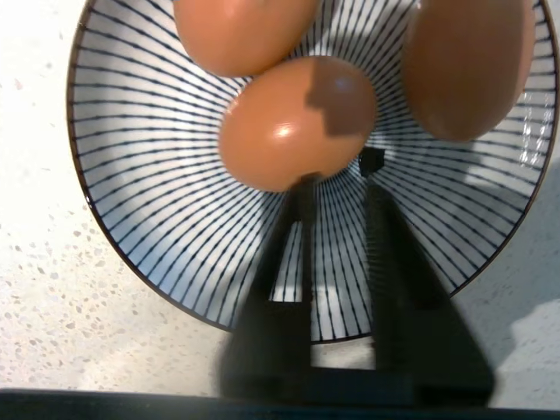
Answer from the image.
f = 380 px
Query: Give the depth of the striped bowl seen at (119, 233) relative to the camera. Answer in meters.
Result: approx. 0.154m
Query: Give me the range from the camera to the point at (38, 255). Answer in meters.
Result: approx. 0.189m
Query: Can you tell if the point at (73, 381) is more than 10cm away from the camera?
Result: yes
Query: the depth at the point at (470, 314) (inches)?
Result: approx. 8.4in
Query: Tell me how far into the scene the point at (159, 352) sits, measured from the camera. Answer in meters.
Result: approx. 0.215m
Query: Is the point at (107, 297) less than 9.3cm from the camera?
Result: no
